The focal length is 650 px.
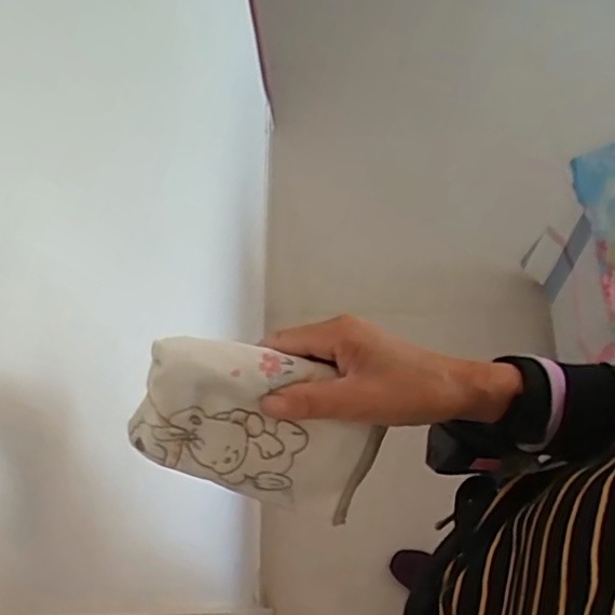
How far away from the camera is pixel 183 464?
1.259ft

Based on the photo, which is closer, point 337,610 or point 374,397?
point 374,397

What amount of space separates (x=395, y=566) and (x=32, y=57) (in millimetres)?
1114

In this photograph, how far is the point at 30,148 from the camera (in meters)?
1.283

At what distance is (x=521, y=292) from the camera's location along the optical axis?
1.493 metres

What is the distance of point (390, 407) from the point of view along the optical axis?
1.194 ft

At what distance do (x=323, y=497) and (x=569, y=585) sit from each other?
161mm

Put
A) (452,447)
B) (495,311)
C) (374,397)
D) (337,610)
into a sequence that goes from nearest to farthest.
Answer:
(374,397)
(452,447)
(337,610)
(495,311)

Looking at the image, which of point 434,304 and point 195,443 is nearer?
point 195,443

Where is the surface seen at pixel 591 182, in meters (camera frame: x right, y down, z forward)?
(0.544, -0.235, 1.236)

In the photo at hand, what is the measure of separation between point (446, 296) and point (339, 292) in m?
0.251

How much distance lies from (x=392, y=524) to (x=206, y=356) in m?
1.142

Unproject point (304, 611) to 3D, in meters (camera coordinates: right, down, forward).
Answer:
(-0.006, 0.642, 1.309)

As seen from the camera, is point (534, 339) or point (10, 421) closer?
point (10, 421)

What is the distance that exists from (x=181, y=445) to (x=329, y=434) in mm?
87

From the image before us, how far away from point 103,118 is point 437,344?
897mm

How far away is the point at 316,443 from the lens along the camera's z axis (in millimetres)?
382

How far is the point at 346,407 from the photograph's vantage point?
364mm

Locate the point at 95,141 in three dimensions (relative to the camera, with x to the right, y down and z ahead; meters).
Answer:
(-0.401, -0.310, 1.304)

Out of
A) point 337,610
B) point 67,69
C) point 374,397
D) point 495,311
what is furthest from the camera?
point 495,311

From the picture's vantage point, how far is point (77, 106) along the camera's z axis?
1191 millimetres

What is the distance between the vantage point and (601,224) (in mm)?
1193

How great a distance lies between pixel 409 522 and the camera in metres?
1.365
